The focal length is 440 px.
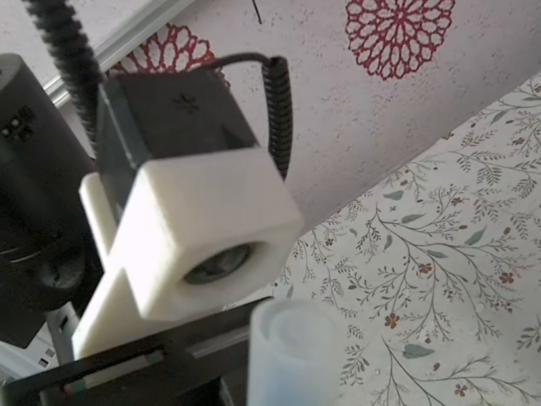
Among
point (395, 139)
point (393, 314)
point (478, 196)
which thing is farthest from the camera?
point (395, 139)

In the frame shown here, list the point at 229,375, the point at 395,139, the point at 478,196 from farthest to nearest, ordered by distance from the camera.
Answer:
the point at 395,139
the point at 478,196
the point at 229,375

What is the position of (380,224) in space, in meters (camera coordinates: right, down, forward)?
(0.157, 0.030, 0.638)

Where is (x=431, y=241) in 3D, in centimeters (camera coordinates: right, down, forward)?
(20.3, 4.7, 56.3)

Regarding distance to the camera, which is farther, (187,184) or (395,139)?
(395,139)

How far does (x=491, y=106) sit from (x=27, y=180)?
2.280 feet

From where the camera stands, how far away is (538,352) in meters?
0.401

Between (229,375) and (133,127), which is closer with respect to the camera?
(133,127)

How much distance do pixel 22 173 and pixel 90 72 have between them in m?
0.054

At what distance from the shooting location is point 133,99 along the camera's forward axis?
9.6cm

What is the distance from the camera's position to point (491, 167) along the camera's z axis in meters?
0.600

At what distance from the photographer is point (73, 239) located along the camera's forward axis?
0.161 meters

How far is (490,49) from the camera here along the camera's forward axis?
743 mm

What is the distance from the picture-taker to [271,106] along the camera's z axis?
6.09 inches

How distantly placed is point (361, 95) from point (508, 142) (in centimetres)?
22.6

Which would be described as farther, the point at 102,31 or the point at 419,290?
the point at 102,31

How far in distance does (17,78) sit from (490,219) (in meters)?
0.529

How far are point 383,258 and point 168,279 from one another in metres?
0.531

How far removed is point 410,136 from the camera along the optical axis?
0.779 m

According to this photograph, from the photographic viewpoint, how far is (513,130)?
0.629 m

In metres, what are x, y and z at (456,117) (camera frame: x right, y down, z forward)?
(0.319, -0.135, 0.784)

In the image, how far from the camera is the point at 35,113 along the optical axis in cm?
14.8

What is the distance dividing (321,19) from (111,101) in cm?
62.2
